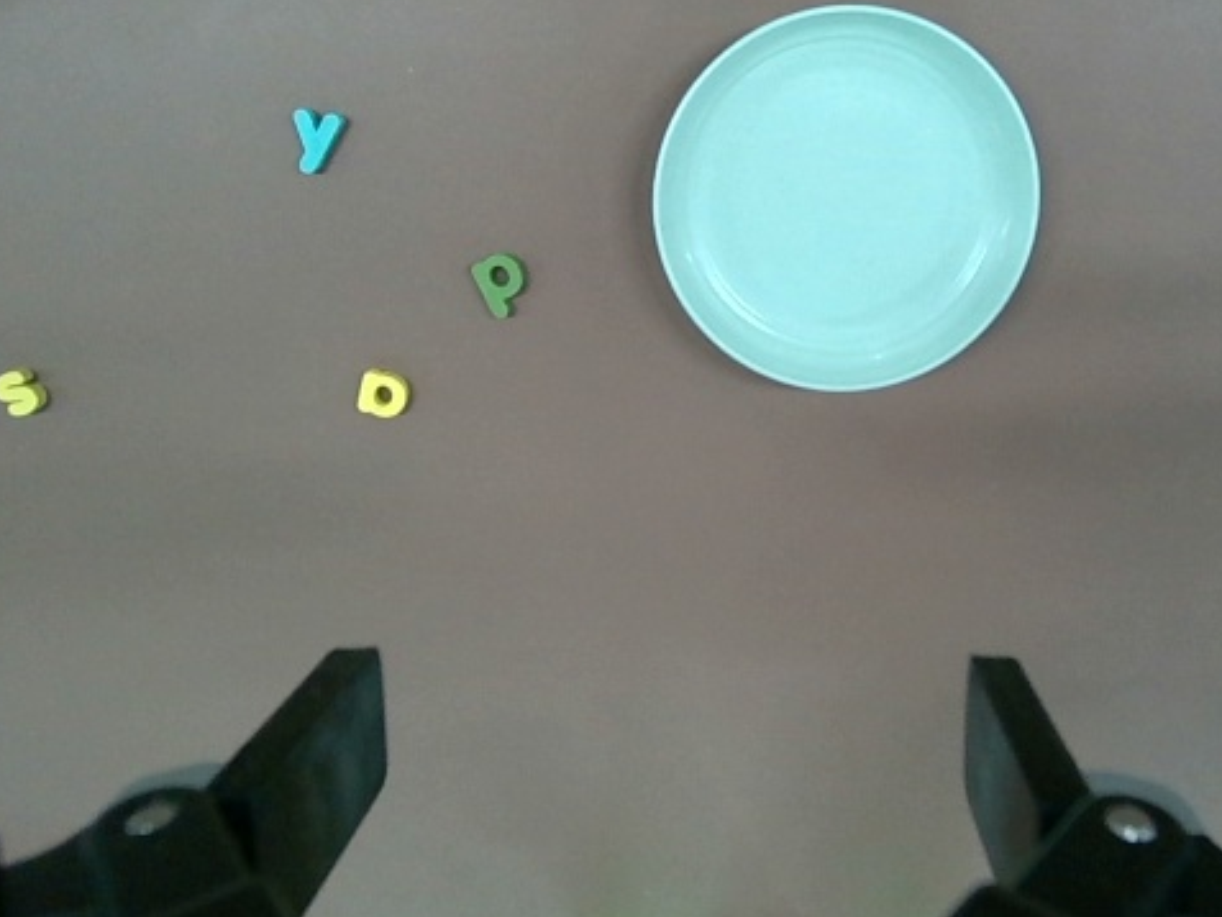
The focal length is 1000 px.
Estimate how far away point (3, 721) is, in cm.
59.4
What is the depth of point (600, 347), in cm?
54.8
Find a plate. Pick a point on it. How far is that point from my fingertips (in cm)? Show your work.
Where the fingertips would meet: at (684, 677), depth: about 16.4 cm
Plate: at (849, 165), depth: about 52.4 cm
Forward = object depth - fingertip depth = 52.4 - 16.4 = 36.0 cm
Right of the fingertips: about 6.4 cm
Down from the fingertips: about -14.0 cm
Straight-line distance = sqrt(forward^2 + right^2 + down^2) = sqrt(36.0^2 + 6.4^2 + (-14.0)^2) = 39.2 cm
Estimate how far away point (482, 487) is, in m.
0.566
